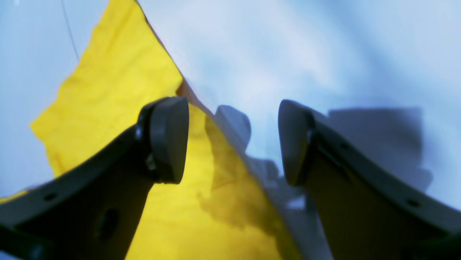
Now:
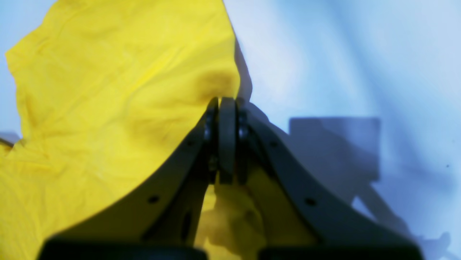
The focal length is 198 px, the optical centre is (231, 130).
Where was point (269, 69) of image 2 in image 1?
[227, 98]
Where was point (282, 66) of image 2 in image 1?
[236, 94]
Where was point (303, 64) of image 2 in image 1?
[250, 89]
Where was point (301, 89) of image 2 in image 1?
[253, 108]
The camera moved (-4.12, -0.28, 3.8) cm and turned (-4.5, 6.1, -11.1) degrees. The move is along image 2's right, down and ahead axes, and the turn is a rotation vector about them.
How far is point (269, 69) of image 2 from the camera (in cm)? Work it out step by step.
Match in image 1: (227, 98)
Lens distortion: small
Corrected for the turn = (227, 98) rotated by (4.5, -6.1, 11.1) degrees = (214, 79)
Parallax in x = 214 - 269 = -55 px
Pixels from centre = 214 - 231 = -17 px
Depth = (focal length * move right - pixels from centre * move ahead) / parallax = (198 * (-4.12) - (-17) * 3.8) / (-55) = (-815.76 - (-64.6)) / (-55) = -751.16 / (-55) = 13.7 cm
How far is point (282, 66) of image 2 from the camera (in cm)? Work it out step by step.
Match in image 1: (236, 94)
Lens distortion: small
Corrected for the turn = (236, 94) rotated by (4.5, -6.1, 11.1) degrees = (223, 77)
Parallax in x = 223 - 282 = -59 px
Pixels from centre = 223 - 231 = -8 px
Depth = (focal length * move right - pixels from centre * move ahead) / parallax = (198 * (-4.12) - (-8) * 3.8) / (-59) = (-815.76 - (-30.4)) / (-59) = -785.36 / (-59) = 13.3 cm
